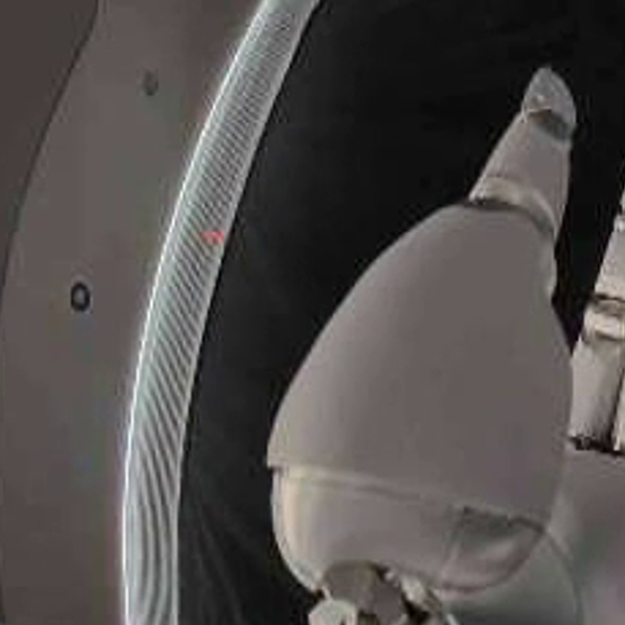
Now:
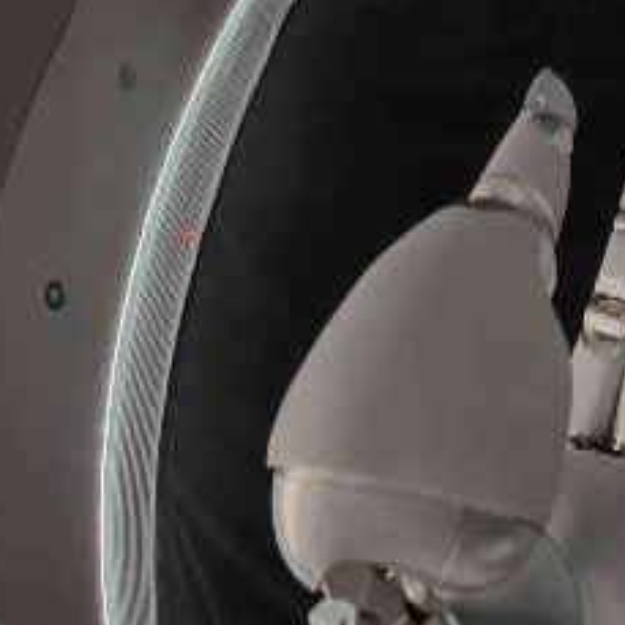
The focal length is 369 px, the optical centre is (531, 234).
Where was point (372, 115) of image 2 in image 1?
[395, 118]
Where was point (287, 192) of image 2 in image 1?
[311, 194]
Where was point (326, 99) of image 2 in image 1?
[349, 102]
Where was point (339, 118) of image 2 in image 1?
[363, 121]
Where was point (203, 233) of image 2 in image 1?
[228, 234]
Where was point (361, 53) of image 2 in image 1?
[384, 55]
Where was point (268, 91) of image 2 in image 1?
[292, 94]
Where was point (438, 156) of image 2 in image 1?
[462, 158]
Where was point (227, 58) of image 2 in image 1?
[251, 62]
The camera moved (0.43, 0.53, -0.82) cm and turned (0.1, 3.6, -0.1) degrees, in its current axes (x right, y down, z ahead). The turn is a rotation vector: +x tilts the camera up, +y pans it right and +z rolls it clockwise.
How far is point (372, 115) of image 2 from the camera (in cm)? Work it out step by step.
Same point in image 1: (395, 118)
Lens distortion: too large to triangulate
Depth: about 100.9 cm
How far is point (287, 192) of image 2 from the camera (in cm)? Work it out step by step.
Same point in image 1: (311, 194)
Lens distortion: too large to triangulate
Depth: about 104.9 cm
